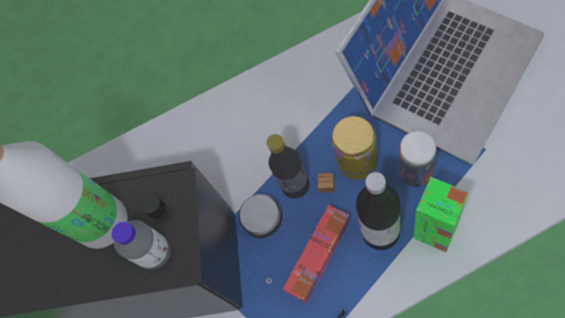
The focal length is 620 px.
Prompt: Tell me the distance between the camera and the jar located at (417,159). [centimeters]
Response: Approximately 111.9 cm

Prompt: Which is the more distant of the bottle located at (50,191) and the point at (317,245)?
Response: The point at (317,245)

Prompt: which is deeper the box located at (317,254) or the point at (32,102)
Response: The point at (32,102)

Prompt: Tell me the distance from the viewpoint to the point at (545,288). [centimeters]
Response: Approximately 180.1 cm

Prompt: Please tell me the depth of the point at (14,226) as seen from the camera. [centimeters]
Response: Approximately 105.5 cm

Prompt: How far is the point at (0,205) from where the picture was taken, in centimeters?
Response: Approximately 107.5 cm

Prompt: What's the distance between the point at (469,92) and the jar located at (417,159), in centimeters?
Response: Approximately 26.2 cm

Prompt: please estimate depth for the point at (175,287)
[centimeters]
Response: Approximately 96.9 cm

